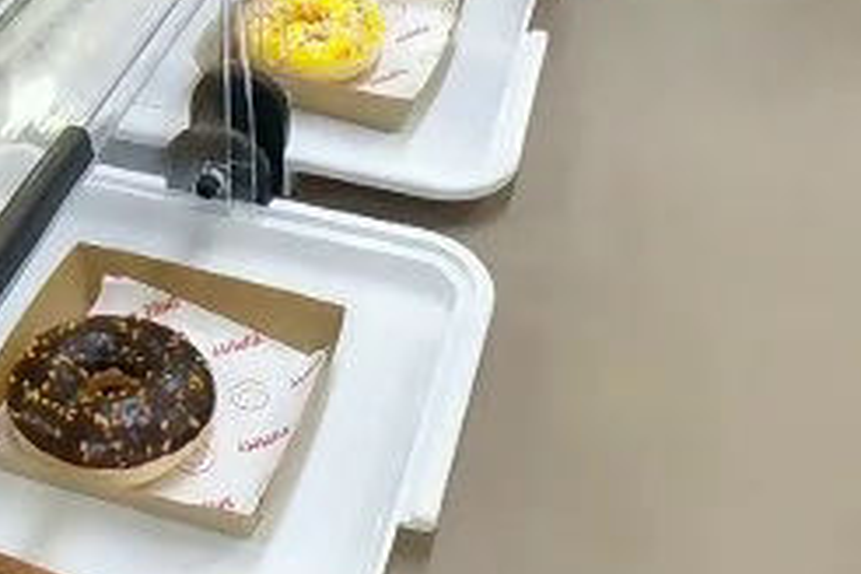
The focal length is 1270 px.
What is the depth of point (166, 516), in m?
0.518
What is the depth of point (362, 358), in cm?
60.6
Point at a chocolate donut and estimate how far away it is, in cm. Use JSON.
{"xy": [110, 393], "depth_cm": 54.1}
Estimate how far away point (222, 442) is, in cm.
55.7
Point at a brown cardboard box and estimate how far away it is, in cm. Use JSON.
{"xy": [288, 316], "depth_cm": 60.0}
